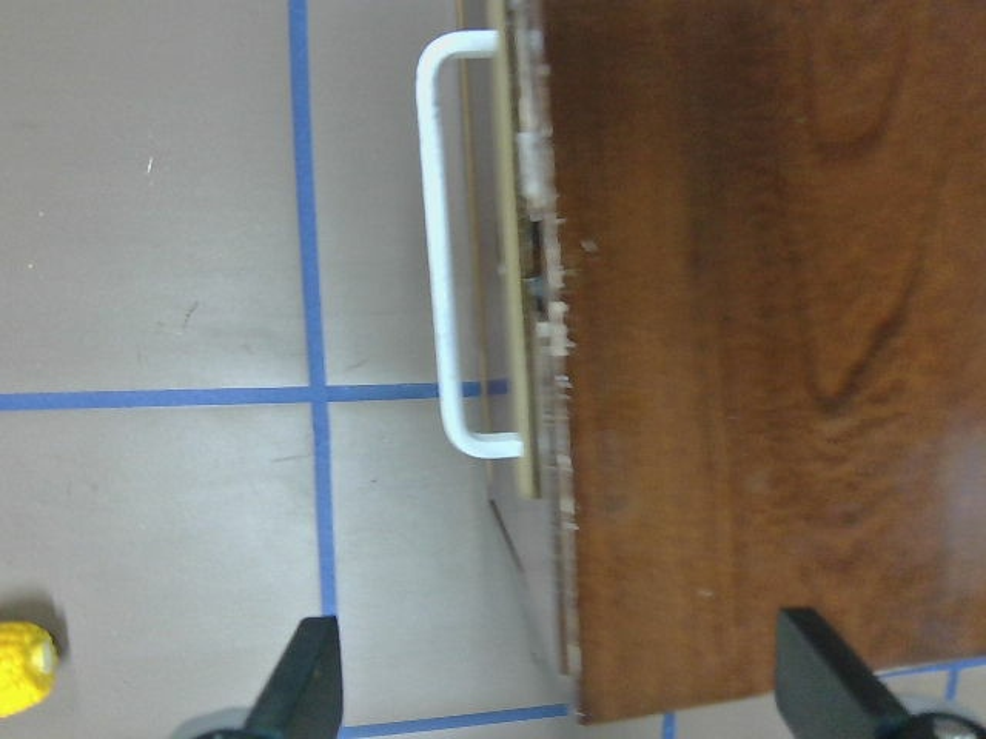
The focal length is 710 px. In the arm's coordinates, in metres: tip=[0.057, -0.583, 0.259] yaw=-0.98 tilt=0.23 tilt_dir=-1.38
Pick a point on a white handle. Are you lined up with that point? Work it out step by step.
White handle: pixel (464, 45)
Spot straight below the gripper: (454, 438)
Offset right in the picture ≈ 0.008 m
Offset up in the picture ≈ 0.154 m
Picture right, in the arm's axes = (cos(yaw), sin(yaw)) = (cos(-0.98), sin(-0.98)) = (0.557, -0.830)
Picture up, in the arm's axes = (-sin(yaw), cos(yaw)) = (0.830, 0.557)
Move = offset right × picture right + offset up × picture up = 0.008 × (0.557, -0.830) + 0.154 × (0.830, 0.557) = (0.132, 0.079) m
New position = tip + move = (0.057, -0.583) + (0.132, 0.079) = (0.189, -0.504) m
Distance to move = √(0.132² + 0.079²) = 0.154 m
Lined up (within 0.02 m)? 0.154 ≥ 0.02, so no
